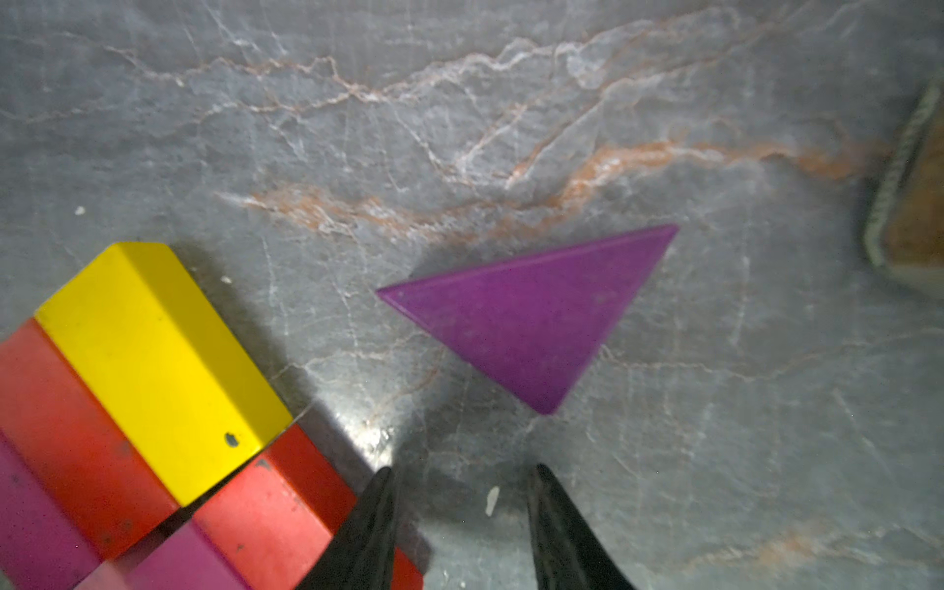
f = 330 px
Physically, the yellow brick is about 6 centimetres in length.
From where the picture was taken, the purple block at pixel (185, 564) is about 9 centimetres away.
